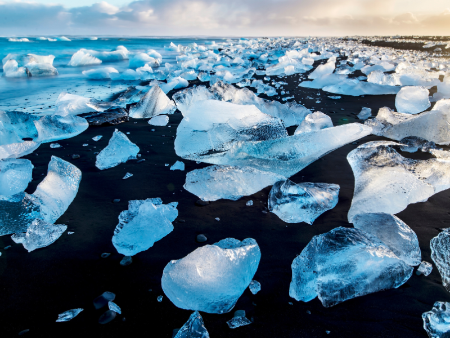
Estimate the camera's range to the white ice chunk @ (211, 275). Give it in cm.
=> around 114.3 centimetres
Camera-to-melting ice block @ (345, 267) range? Give it in cm.
=> around 119.0 centimetres
How far off is the small ice fragment @ (68, 315) from whoever took this picture? Give it in cm.
=> around 110.0 centimetres
Going by depth from the camera, is the point at (179, 285) the nearer one relative to the point at (142, 250)?
=> yes
distance camera the point at (219, 267)
Give it in cm.
=> around 115.4 centimetres
What is the distance between the camera and the point at (234, 257)? Give it in cm.
=> around 118.5 centimetres
What's the 3D distance the white ice chunk @ (211, 275) to the melting ice block @ (345, 267)? Give it in cm.
=> around 53.1 centimetres
